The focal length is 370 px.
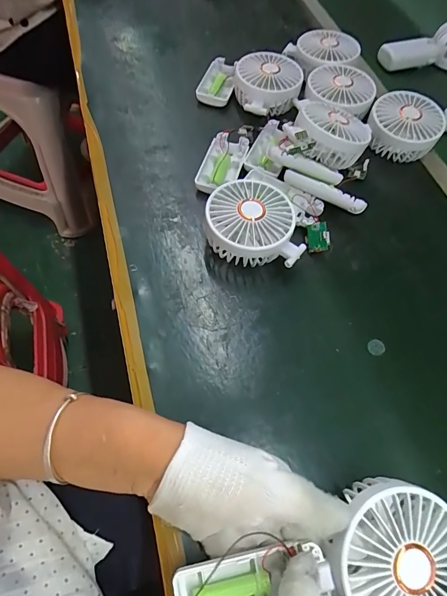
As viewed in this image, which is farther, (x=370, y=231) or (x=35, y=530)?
(x=370, y=231)

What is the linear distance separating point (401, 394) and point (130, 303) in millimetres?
262

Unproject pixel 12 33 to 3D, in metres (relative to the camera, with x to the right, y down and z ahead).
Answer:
(-0.430, -0.537, 0.746)

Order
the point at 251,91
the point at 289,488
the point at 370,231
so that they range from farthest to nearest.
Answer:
the point at 251,91 > the point at 370,231 > the point at 289,488

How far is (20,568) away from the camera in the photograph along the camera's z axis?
11.21 inches

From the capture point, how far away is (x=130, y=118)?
48.3 cm

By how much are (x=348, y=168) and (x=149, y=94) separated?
0.951 feet

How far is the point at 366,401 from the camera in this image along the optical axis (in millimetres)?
326

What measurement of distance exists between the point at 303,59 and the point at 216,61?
0.404 ft

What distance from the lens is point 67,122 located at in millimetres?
973

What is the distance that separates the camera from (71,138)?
100.2 centimetres

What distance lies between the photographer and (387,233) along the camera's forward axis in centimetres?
42.1

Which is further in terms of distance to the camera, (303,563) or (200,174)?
(200,174)

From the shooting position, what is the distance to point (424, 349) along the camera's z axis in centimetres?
35.3

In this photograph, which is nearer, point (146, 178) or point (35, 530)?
point (35, 530)

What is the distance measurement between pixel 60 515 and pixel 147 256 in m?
0.246

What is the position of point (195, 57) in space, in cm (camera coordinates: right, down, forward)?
(-4.6, -39.1, 60.0)

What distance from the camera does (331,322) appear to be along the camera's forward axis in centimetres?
36.1

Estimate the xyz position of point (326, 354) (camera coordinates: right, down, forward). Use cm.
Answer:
(9.6, 5.2, 34.5)

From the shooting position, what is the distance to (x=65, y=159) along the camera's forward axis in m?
1.026

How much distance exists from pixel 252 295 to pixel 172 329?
8.7 cm

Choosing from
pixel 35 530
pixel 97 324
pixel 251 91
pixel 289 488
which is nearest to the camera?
pixel 289 488

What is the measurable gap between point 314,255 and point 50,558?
36.2cm
